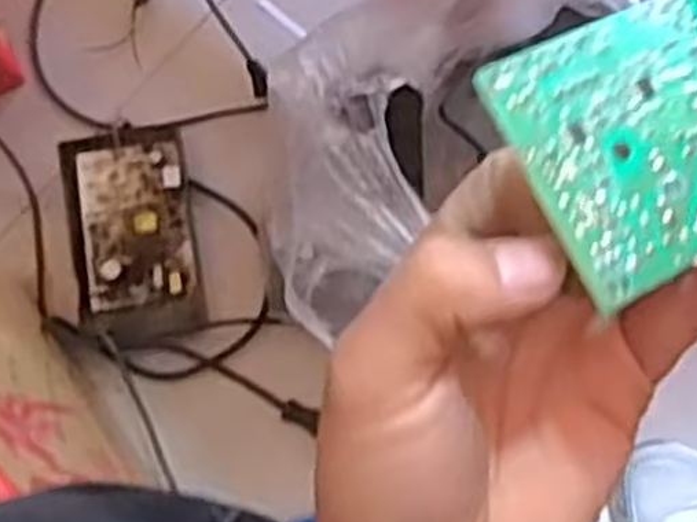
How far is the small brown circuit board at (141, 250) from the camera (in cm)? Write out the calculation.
Edges: (120, 129), (145, 347)
Actual size: about 17.4 cm
Apparent size = sqrt((145 - 120)^2 + (347 - 129)^2) = 219 px
Focal length: about 1100 px
Depth = focal length * actual size / apparent size = 1100 * 17.4 / 219 = 87.4 cm
